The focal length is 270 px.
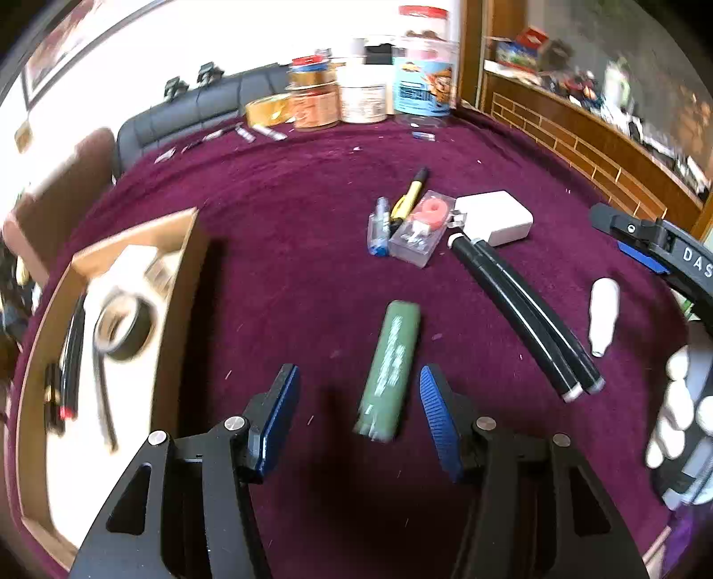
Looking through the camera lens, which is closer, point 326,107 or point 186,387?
point 186,387

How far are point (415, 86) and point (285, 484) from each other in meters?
0.49

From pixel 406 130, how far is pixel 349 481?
44.4cm

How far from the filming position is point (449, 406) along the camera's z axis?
0.09 m

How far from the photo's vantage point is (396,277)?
19.0cm

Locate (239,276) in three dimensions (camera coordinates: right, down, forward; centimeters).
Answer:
(-9.1, -1.8, 19.5)

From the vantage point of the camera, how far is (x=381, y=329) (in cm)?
16.5

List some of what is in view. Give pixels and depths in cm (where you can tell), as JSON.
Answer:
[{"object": "tape roll", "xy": [125, 328]}, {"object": "green lighter", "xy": [389, 370], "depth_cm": 14.1}]

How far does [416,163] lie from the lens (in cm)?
29.7

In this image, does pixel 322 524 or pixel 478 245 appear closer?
pixel 322 524

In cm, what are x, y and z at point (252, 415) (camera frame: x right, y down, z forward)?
(-3.5, 3.8, 8.0)

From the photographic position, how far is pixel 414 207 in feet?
0.77

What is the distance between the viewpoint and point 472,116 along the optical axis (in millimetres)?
371

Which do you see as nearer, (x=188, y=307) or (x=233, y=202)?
(x=188, y=307)

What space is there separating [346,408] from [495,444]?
0.286 ft

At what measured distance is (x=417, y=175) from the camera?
26.1 cm

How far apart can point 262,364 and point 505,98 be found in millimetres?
1393

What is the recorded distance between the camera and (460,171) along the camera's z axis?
0.29 meters
